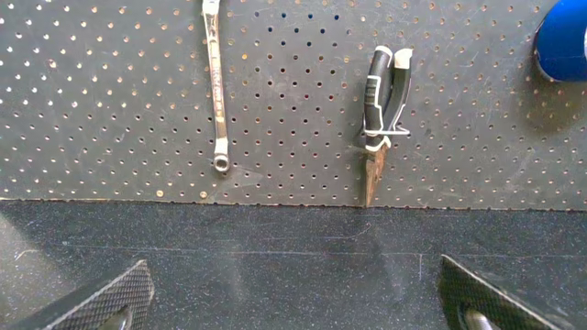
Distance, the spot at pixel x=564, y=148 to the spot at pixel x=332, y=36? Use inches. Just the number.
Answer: 11.6
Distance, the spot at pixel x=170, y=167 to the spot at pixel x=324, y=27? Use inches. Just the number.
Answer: 8.9
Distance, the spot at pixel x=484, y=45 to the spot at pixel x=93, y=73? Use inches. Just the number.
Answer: 15.8
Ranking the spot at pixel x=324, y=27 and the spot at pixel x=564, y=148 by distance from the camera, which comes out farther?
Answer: spot at pixel x=564, y=148
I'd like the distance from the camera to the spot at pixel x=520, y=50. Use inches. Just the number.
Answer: 11.8
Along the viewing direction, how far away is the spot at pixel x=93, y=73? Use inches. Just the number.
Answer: 12.1
